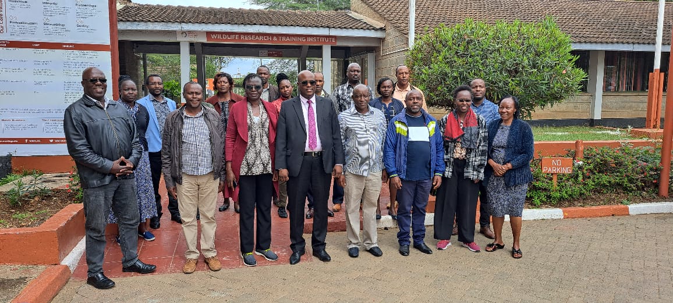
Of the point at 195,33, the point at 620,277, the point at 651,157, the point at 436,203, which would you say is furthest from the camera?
the point at 195,33

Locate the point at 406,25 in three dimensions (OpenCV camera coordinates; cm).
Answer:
(207, -374, 1427)

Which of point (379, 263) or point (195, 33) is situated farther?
point (195, 33)

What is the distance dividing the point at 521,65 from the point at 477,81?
271cm

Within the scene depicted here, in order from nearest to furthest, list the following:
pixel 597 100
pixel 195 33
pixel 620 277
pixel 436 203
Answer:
pixel 620 277 → pixel 436 203 → pixel 195 33 → pixel 597 100

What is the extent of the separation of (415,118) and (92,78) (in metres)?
3.04

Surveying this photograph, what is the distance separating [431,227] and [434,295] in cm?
221

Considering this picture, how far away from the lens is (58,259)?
4.36 m

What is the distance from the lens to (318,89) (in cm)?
561

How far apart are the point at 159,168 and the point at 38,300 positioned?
7.40ft

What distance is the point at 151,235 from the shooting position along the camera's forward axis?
5.46 metres

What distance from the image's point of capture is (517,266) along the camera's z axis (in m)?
4.77

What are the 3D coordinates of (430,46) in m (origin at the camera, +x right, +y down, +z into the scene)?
(1.70, -1.90, 8.74)

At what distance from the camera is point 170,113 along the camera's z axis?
456 cm

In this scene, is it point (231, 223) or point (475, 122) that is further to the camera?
point (231, 223)

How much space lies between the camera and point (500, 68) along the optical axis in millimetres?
7719

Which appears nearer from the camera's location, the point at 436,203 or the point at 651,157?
the point at 436,203

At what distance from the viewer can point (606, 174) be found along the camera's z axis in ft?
24.2

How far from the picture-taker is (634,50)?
15828 millimetres

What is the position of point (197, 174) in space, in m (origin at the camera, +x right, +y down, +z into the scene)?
(-1.29, 0.22, 4.48)

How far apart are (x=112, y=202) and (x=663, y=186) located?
742cm

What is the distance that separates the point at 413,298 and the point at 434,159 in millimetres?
1596

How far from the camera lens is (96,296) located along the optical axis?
13.1ft
